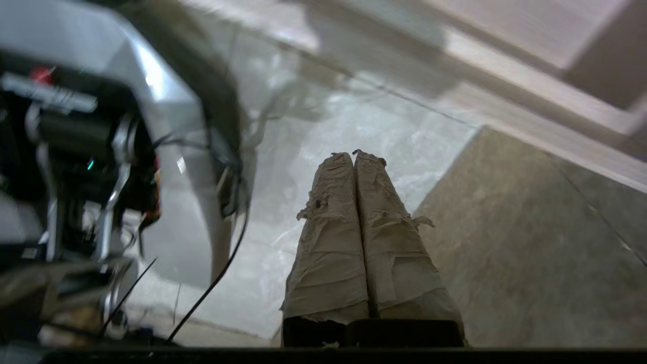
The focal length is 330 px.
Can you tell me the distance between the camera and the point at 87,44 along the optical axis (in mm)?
407

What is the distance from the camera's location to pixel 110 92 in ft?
1.522

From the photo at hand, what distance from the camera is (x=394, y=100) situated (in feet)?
2.116

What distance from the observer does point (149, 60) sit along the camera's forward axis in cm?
42.8

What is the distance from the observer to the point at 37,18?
0.392 metres

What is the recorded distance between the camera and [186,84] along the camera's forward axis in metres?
0.466
